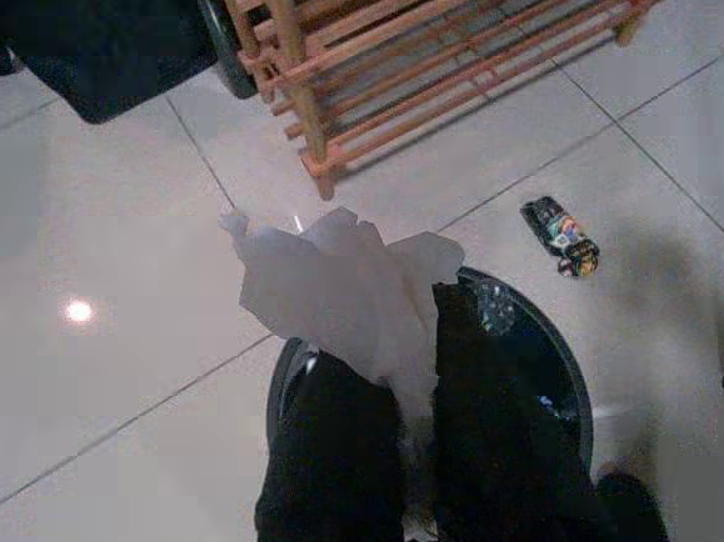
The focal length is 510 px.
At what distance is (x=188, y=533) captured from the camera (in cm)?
62.9

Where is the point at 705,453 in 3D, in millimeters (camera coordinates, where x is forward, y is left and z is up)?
(623, -426, -227)

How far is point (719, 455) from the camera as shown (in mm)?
622

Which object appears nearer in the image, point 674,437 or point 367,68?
point 674,437

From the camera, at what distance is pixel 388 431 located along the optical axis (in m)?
0.063

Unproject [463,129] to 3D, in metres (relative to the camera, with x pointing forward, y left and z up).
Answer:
(0.802, -0.160, 0.223)

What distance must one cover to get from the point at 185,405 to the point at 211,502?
130mm

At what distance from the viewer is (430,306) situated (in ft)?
0.236

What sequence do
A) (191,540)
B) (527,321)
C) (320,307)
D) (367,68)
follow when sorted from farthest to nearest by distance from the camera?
(367,68)
(191,540)
(527,321)
(320,307)

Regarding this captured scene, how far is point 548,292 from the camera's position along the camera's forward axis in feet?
2.305

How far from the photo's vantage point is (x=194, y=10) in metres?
0.769

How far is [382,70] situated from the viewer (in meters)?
0.825

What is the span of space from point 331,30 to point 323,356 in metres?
0.511

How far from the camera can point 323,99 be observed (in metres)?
0.822

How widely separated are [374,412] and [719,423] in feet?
2.449

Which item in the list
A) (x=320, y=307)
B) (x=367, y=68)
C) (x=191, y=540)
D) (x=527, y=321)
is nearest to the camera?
(x=320, y=307)

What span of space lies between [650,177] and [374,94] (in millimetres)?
430

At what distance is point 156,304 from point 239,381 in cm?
17.3

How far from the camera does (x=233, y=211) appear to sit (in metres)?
0.782

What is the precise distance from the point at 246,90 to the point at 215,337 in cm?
41.5

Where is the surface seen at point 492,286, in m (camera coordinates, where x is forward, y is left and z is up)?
(0.421, -0.108, -0.013)

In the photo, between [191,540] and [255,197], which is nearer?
[191,540]

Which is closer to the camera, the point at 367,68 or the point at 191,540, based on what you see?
the point at 191,540
